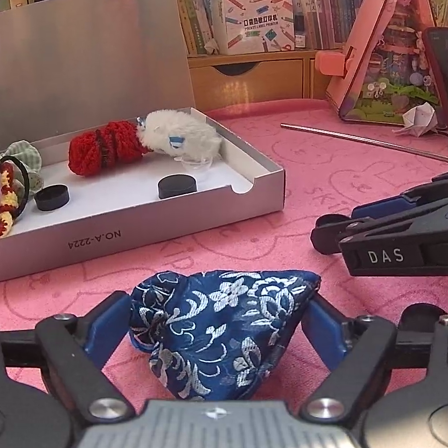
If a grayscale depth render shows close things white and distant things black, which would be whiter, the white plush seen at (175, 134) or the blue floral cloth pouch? the blue floral cloth pouch
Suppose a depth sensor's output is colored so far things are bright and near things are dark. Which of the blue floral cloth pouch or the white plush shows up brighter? the white plush
